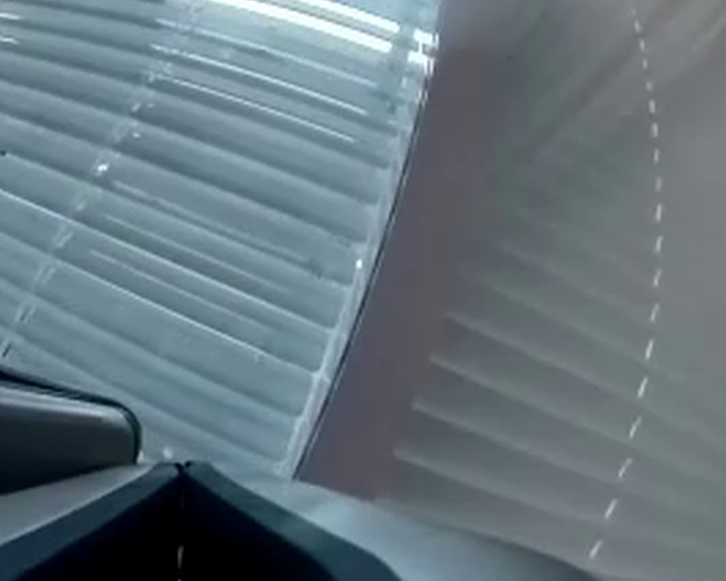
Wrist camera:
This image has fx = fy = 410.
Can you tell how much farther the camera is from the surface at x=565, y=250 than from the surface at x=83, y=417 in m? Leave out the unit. 0.187
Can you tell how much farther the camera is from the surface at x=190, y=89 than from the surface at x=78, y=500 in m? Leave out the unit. 0.168
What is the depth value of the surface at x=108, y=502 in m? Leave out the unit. 0.073
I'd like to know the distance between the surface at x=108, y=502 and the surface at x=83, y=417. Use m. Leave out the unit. 0.024
